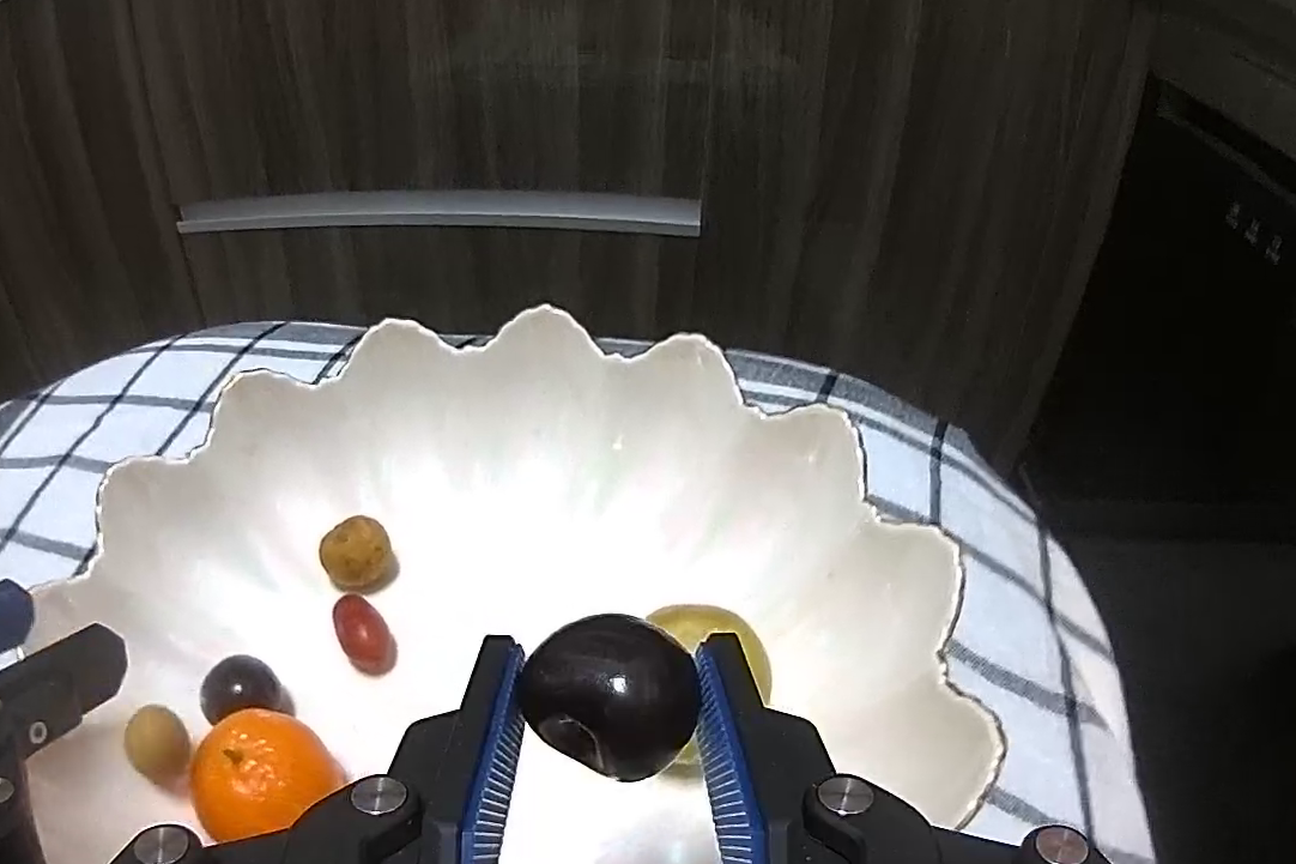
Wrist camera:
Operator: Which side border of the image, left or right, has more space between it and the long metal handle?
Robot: right
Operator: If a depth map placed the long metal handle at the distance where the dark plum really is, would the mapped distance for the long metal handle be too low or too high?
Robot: too low
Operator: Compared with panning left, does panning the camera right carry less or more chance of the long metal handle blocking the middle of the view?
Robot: less
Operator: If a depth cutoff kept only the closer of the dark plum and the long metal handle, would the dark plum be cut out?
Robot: no
